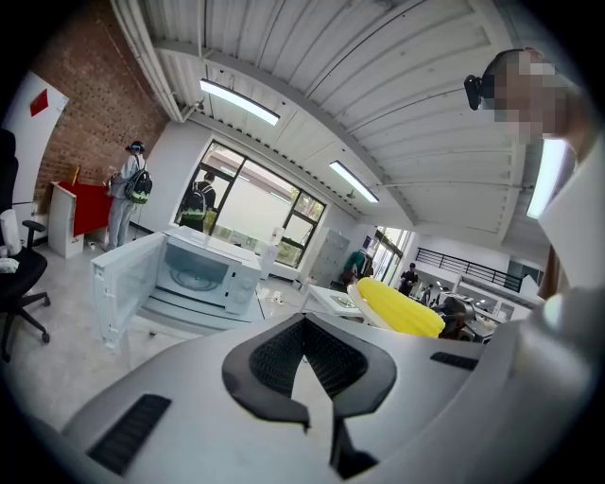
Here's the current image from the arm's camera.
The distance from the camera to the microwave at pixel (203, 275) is 0.700m.
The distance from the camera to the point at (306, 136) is 2.148m.
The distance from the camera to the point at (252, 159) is 3.252m.
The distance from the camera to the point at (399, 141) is 1.401m.
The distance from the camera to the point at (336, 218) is 4.352m.
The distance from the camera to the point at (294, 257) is 4.454m.
